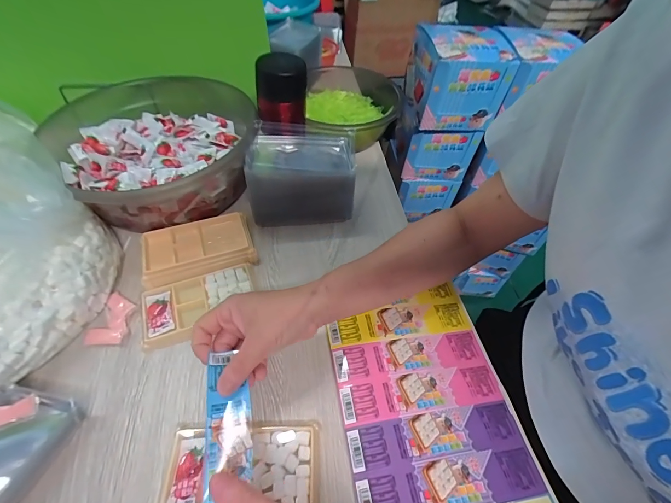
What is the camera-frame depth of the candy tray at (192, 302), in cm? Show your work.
Edges: (142, 321), (254, 289)
Real span across the view ≈ 13.9 cm
Span in pixels = √((254 - 142)² + (321 - 289)²) = 116 px
Focal length ≈ 330 px
Distance from the camera = focal length · real span / span in pixels = 330 · 13.9 / 116 = 39.5 cm
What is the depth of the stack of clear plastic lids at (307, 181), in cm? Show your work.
Edges: (244, 174), (356, 174)
Real span across the view ≈ 15.7 cm
Span in pixels = 356 - 244 = 112 px
Distance from the camera = focal length · real span / span in pixels = 330 · 15.7 / 112 = 46.3 cm
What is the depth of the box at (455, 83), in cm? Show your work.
Edges: (406, 73), (516, 72)
Real span across the view ≈ 21.4 cm
Span in pixels = √((516 - 406)² + (73 - 72)²) = 110 px
Distance from the camera = focal length · real span / span in pixels = 330 · 21.4 / 110 = 64.2 cm
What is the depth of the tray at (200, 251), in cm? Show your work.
Edges: (142, 263), (251, 237)
Real span across the view ≈ 14.7 cm
Span in pixels = √((251 - 142)² + (263 - 237)²) = 112 px
Distance from the camera = focal length · real span / span in pixels = 330 · 14.7 / 112 = 43.3 cm
